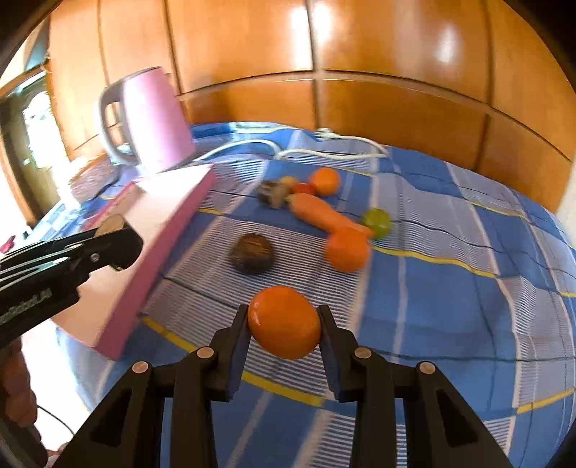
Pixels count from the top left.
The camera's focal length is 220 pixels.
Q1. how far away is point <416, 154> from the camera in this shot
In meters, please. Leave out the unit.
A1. 0.358

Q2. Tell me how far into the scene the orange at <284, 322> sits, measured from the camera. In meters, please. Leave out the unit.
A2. 0.097

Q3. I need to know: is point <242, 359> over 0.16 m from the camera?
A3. No.

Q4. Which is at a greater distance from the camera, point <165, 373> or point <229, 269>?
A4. point <229, 269>

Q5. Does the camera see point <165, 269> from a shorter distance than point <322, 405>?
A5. No.

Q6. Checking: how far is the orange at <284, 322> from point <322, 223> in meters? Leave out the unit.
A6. 0.149

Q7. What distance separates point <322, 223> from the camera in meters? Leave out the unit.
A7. 0.226

